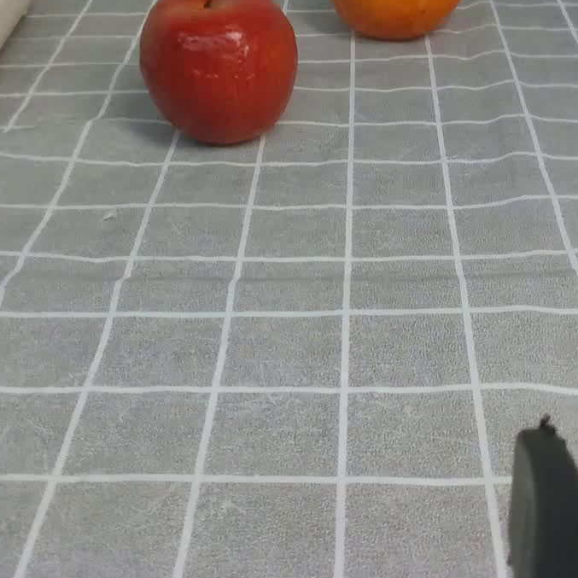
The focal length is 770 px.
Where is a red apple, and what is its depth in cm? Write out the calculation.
Location: (218, 37)
Endpoints: (147, 86), (294, 37)
Size in pixels = √((294 - 147)² + (86 - 37)²) = 155 px
Actual size ≈ 8.0 cm
Depth = focal length × actual size / size in pixels = 770 × 8.0 / 155 = 39.7 cm
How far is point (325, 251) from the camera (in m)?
0.35
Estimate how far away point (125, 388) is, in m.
0.29
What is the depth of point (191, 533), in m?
0.25
